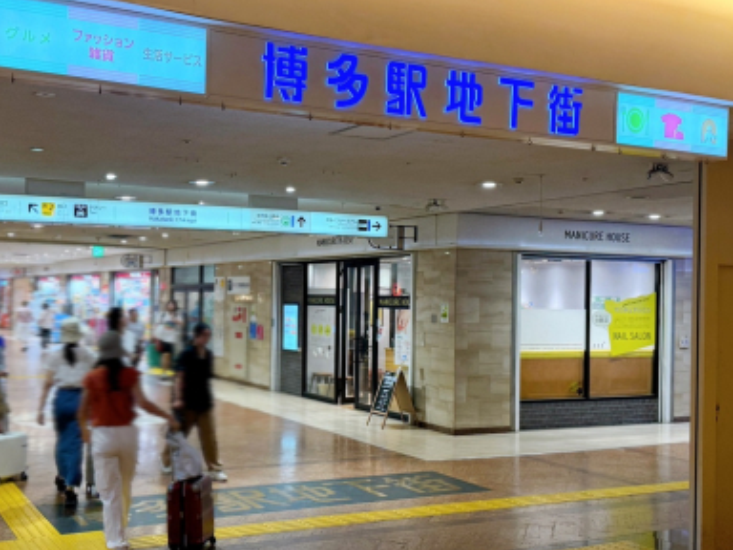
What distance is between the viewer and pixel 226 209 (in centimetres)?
950

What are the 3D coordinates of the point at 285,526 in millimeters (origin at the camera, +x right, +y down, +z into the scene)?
(-660, 2029, 7025)

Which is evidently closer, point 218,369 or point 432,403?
point 432,403

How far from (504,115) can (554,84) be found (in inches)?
17.3

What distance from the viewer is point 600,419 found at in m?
14.1

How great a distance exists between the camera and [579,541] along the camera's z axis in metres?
6.94

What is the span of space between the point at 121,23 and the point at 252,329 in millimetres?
14624

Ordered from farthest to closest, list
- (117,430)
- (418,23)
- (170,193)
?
(170,193)
(117,430)
(418,23)

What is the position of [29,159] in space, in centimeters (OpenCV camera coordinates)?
(-330, -113, 835)

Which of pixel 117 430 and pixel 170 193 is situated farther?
pixel 170 193

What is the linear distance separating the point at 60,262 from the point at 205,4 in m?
27.2

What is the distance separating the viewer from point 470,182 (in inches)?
378

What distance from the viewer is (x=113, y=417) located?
18.9ft

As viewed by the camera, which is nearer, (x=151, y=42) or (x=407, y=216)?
(x=151, y=42)

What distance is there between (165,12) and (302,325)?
43.0 ft

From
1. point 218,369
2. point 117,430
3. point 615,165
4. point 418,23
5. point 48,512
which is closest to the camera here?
point 418,23

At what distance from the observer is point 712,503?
665 centimetres

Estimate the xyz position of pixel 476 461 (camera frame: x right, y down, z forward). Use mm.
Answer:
(1275, 2189, 10419)

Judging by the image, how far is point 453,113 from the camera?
14.3 ft

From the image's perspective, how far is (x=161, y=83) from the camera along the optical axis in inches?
143

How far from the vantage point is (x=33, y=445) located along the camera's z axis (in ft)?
32.9

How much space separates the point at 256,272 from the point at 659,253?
25.3ft

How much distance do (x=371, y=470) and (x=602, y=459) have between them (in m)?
3.12
